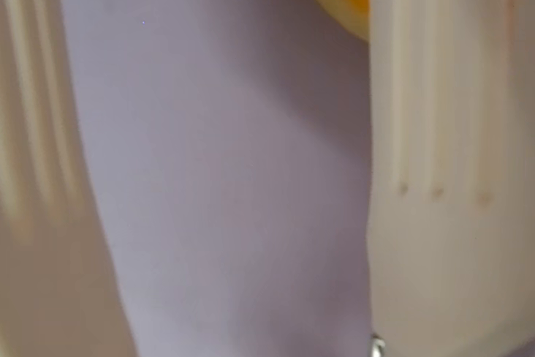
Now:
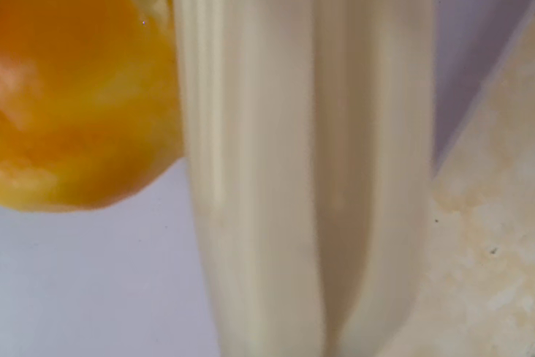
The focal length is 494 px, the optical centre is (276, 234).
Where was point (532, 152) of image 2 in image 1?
out of view
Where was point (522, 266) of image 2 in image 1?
out of view
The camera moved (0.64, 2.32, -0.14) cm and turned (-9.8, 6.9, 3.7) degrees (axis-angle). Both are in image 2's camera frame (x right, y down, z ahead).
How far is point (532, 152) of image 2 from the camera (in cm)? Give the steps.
Match in image 1: out of view, so can't triangulate
Estimated depth ≈ 17.4 cm
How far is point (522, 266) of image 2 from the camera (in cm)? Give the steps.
Match in image 1: out of view, so can't triangulate
Estimated depth ≈ 19.4 cm
